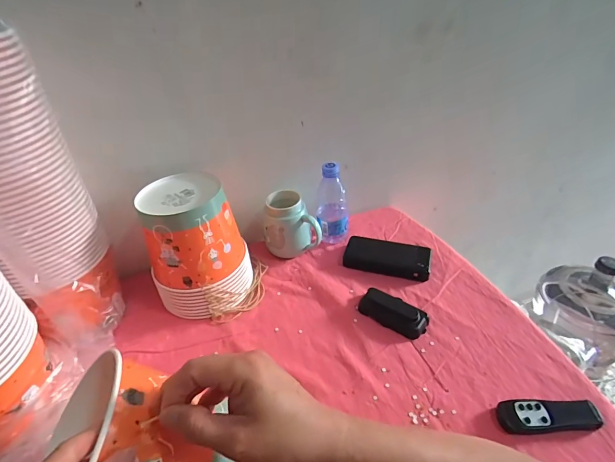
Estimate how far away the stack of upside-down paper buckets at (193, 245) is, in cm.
60.1
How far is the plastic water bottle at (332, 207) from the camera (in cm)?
70.9
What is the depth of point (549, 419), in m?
0.434
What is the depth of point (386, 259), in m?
0.667
